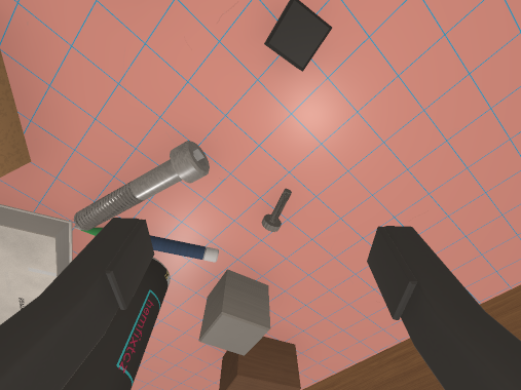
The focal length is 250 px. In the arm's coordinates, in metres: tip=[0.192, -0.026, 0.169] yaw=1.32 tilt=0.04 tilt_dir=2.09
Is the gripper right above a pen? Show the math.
Pen: pixel (175, 247)
Where the gripper would land: (258, 142)
Offset right in the image ≈ -0.065 m
Offset up in the image ≈ -0.086 m
Image right, in the arm's axes = (cos(yaw), sin(yaw)) = (cos(1.32), sin(1.32)) = (0.248, 0.969)
Image up, in the arm's axes = (-sin(yaw), cos(yaw)) = (-0.969, 0.248)
Move = offset right * image right + offset up * image up = -0.065 * (0.248, 0.969) + (-0.086) * (-0.969, 0.248) = (0.067, -0.084) m
New position = tip + move = (0.192, -0.026) + (0.067, -0.084) = (0.259, -0.110) m
Distance to move = sqrt(0.067^2 + (-0.084)^2) = 0.107 m
Lined up (within 0.02 m)? 0.107 >= 0.02, so no
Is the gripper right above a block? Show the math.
Block: pixel (297, 34)
Where the gripper would land: (258, 142)
Offset right in the image ≈ 0.017 m
Offset up in the image ≈ 0.063 m
Image right, in the arm's axes = (cos(yaw), sin(yaw)) = (cos(1.32), sin(1.32)) = (0.248, 0.969)
Image up, in the arm's axes = (-sin(yaw), cos(yaw)) = (-0.969, 0.248)
Move = offset right * image right + offset up * image up = 0.017 * (0.248, 0.969) + 0.063 * (-0.969, 0.248) = (-0.057, 0.032) m
New position = tip + move = (0.192, -0.026) + (-0.057, 0.032) = (0.135, 0.006) m
Distance to move = sqrt((-0.057)^2 + 0.032^2) = 0.065 m
Lined up (within 0.02 m)? 0.065 >= 0.02, so no
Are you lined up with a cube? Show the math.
Cube: pixel (235, 313)
Where the gripper would land: (258, 142)
Offset right in the image ≈ -0.015 m
Offset up in the image ≈ -0.123 m
Image right, in the arm's axes = (cos(yaw), sin(yaw)) = (cos(1.32), sin(1.32)) = (0.248, 0.969)
Image up, in the arm's axes = (-sin(yaw), cos(yaw)) = (-0.969, 0.248)
Move = offset right * image right + offset up * image up = -0.015 * (0.248, 0.969) + (-0.123) * (-0.969, 0.248) = (0.115, -0.045) m
New position = tip + move = (0.192, -0.026) + (0.115, -0.045) = (0.307, -0.071) m
Distance to move = sqrt(0.115^2 + (-0.045)^2) = 0.123 m
Lined up (within 0.02 m)? 0.123 >= 0.02, so no
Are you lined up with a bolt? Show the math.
Bolt: pixel (272, 219)
Where the gripper would land: (258, 142)
Offset right in the image ≈ 0.011 m
Offset up in the image ≈ -0.056 m
Image right, in the arm's axes = (cos(yaw), sin(yaw)) = (cos(1.32), sin(1.32)) = (0.248, 0.969)
Image up, in the arm's axes = (-sin(yaw), cos(yaw)) = (-0.969, 0.248)
Move = offset right * image right + offset up * image up = 0.011 * (0.248, 0.969) + (-0.056) * (-0.969, 0.248) = (0.057, -0.003) m
New position = tip + move = (0.192, -0.026) + (0.057, -0.003) = (0.249, -0.029) m
Distance to move = sqrt(0.057^2 + (-0.003)^2) = 0.057 m
Lined up (within 0.02 m)? 0.057 >= 0.02, so no
